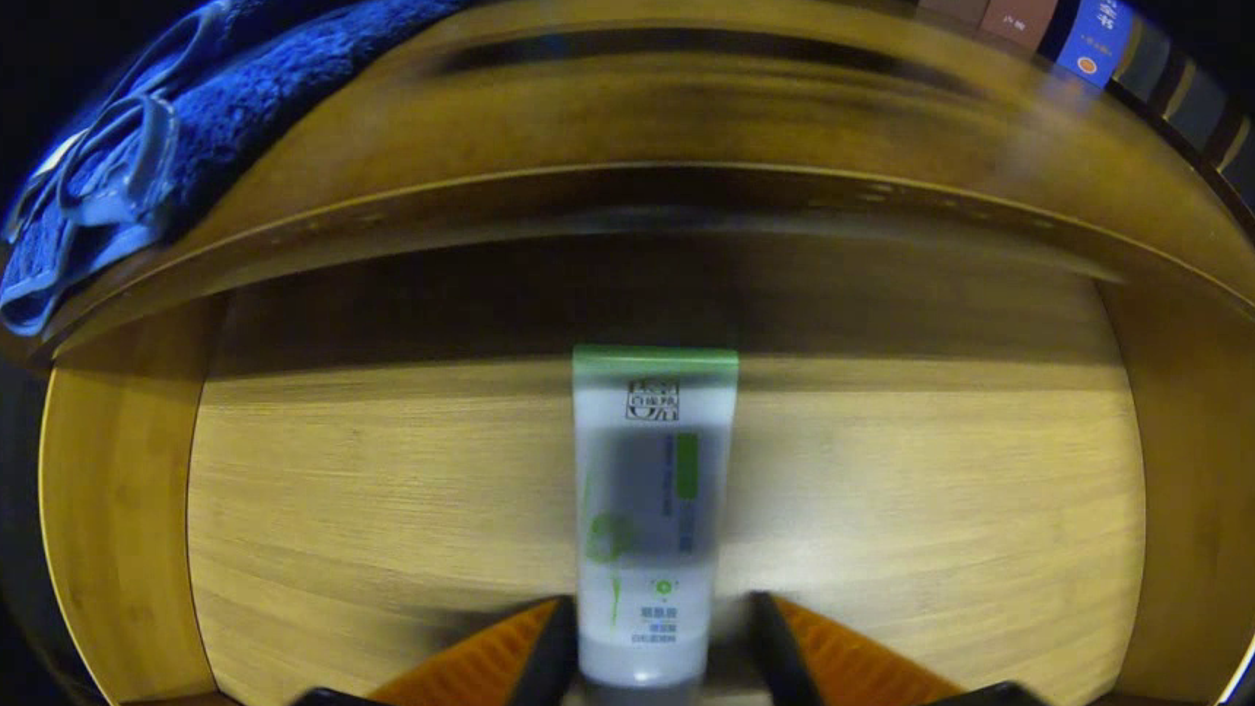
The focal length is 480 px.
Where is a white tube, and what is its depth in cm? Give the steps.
Pixel: (651, 521)
Edge pixels: (578, 552), (717, 552)
Apparent span = 717 − 578 = 139 px
Actual span ≈ 3.9 cm
Distance = focal length × actual span ÷ apparent span = 480 × 3.9 ÷ 139 = 13.5 cm
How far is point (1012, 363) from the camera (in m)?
0.168
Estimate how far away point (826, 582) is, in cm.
15.3
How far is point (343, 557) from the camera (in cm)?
15.1
